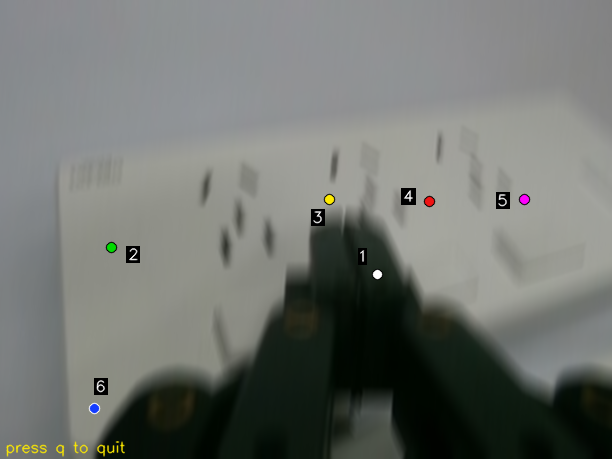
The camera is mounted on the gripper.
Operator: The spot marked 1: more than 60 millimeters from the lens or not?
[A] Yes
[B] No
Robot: A
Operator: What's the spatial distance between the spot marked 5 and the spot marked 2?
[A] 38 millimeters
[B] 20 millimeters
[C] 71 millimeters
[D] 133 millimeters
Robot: D
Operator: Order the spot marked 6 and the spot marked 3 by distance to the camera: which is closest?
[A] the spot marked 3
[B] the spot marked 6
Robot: B
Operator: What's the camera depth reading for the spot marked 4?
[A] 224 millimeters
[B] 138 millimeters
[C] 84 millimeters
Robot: B
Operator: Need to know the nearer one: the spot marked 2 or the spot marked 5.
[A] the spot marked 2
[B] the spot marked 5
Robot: A
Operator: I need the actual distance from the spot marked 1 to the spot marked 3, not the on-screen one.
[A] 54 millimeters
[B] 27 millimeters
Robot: A
